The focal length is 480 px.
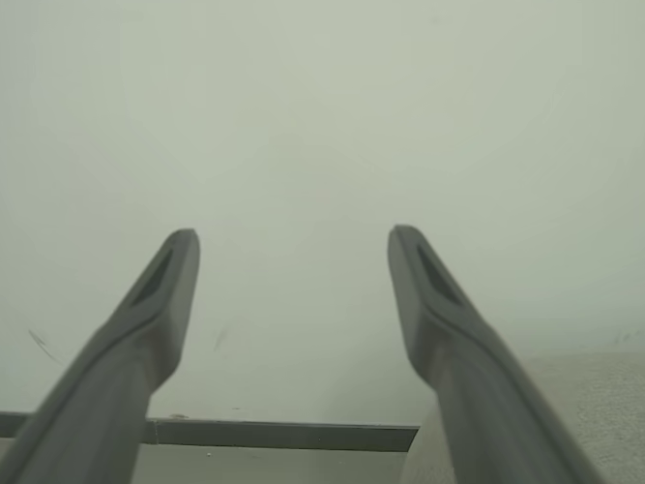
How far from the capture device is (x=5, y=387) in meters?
0.71

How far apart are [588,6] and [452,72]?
156 millimetres

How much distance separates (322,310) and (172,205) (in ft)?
0.84

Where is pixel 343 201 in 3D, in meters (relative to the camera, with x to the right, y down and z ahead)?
(0.026, -0.052, 0.628)

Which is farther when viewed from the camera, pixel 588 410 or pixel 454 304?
pixel 588 410

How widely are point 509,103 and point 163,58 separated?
0.41 metres

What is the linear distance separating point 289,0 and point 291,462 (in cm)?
65.3

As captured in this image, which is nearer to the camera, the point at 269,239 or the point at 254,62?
the point at 254,62

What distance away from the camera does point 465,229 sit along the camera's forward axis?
65.3 centimetres

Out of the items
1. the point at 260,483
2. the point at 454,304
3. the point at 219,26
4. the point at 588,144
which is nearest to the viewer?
the point at 454,304

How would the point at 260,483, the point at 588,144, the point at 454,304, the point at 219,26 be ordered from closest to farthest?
the point at 454,304
the point at 219,26
the point at 588,144
the point at 260,483

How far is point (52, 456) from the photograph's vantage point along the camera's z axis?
59 millimetres

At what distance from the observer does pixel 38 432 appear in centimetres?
6.1

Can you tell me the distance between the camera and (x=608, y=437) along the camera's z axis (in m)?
0.34

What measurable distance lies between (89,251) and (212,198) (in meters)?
0.19

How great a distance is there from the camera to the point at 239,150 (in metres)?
0.59

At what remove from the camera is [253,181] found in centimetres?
60.9

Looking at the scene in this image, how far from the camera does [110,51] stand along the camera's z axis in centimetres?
53.6

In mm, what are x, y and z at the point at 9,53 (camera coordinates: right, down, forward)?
(-377, -227, 528)

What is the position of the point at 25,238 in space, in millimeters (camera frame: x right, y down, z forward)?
(-410, -4, 620)

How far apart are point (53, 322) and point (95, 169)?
25.3 cm

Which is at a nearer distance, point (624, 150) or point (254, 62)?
point (254, 62)

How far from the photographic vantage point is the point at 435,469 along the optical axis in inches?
15.59
